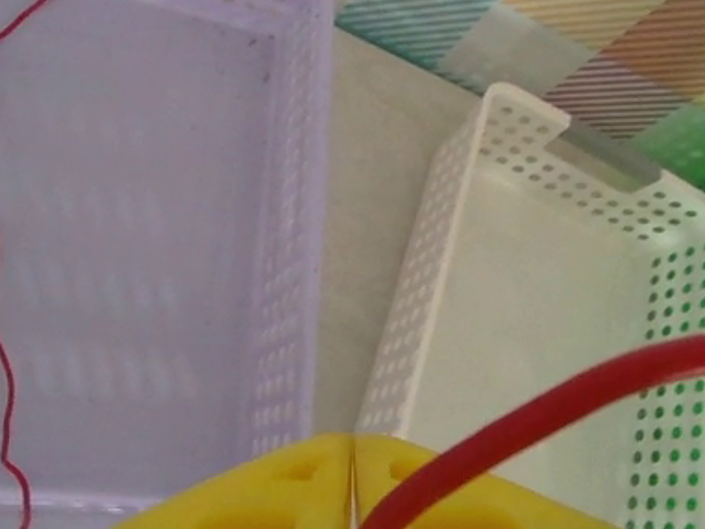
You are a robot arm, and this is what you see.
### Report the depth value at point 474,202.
I'd say 52.7 cm.

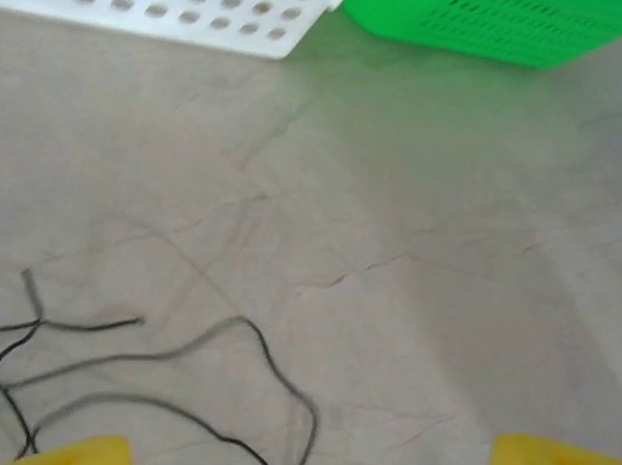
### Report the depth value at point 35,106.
I'd say 23.0 cm.

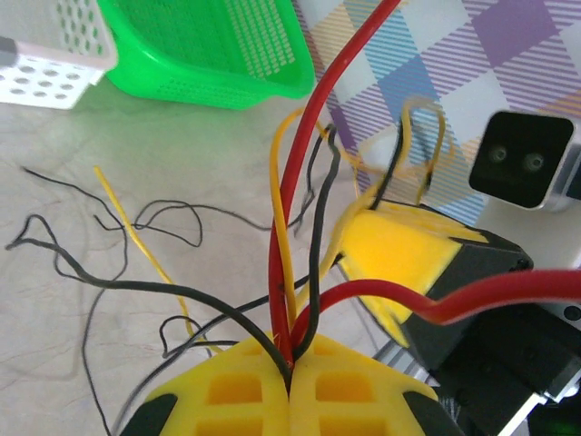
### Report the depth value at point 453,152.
I'd say 61.3 cm.

